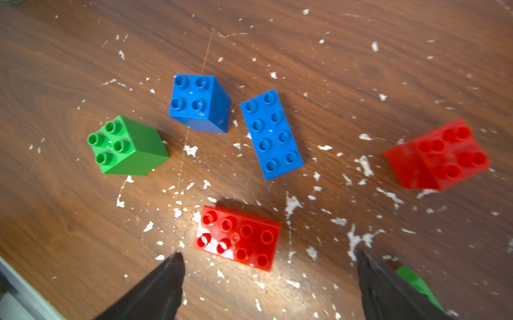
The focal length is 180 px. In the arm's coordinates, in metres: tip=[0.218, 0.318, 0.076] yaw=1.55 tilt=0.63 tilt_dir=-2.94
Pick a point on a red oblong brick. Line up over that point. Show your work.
Red oblong brick: pixel (237, 238)
Spot straight below the gripper: (273, 242)
Gap right in the picture: about -0.029 m
Gap up in the picture: about 0.001 m
Picture right, in the arm's axes = (cos(yaw), sin(yaw)) = (cos(1.55), sin(1.55)) = (0.021, 1.000)
Picture up, in the arm's axes = (-sin(yaw), cos(yaw)) = (-1.000, 0.021)
Move = gap right * picture right + gap up * picture up = -0.029 * (0.021, 1.000) + 0.001 * (-1.000, 0.021) = (-0.002, -0.029) m
Target = tip + move = (0.218, 0.318) + (-0.002, -0.029) = (0.216, 0.289) m
Distance to move = sqrt((-0.002)^2 + (-0.029)^2) = 0.029 m
Lined up already (within 0.02 m)? 0.029 >= 0.02, so no
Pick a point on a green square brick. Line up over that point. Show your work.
Green square brick: pixel (126, 146)
Spot straight below the gripper: (273, 242)
Gap right in the picture: about -0.110 m
Gap up in the picture: about 0.066 m
Picture right, in the arm's axes = (cos(yaw), sin(yaw)) = (cos(1.55), sin(1.55)) = (0.021, 1.000)
Picture up, in the arm's axes = (-sin(yaw), cos(yaw)) = (-1.000, 0.021)
Move = gap right * picture right + gap up * picture up = -0.110 * (0.021, 1.000) + 0.066 * (-1.000, 0.021) = (-0.068, -0.109) m
Target = tip + move = (0.218, 0.318) + (-0.068, -0.109) = (0.150, 0.209) m
Distance to move = sqrt((-0.068)^2 + (-0.109)^2) = 0.128 m
Lined up already (within 0.02 m)? 0.128 >= 0.02, so no
